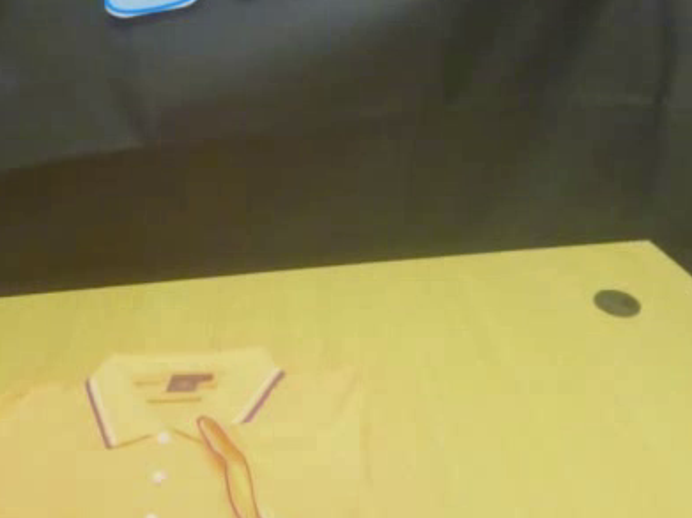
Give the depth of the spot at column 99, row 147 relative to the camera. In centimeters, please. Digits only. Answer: 58
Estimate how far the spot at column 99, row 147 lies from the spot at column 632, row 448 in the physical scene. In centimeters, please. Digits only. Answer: 62
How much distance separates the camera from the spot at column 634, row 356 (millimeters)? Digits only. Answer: 484
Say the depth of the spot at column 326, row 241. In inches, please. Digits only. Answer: 26
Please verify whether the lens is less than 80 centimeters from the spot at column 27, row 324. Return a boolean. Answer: true
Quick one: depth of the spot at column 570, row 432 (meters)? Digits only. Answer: 0.40
